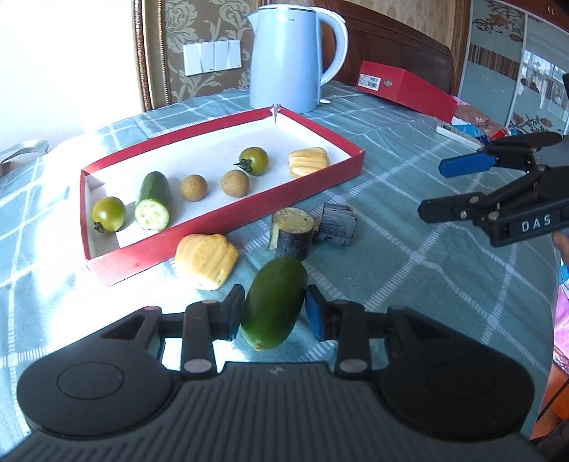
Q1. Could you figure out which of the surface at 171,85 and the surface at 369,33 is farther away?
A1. The more distant is the surface at 369,33.

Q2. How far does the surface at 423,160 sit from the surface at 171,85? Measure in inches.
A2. Estimated: 24.1 inches.

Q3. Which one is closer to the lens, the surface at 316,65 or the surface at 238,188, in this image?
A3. The surface at 238,188 is the nearer one.

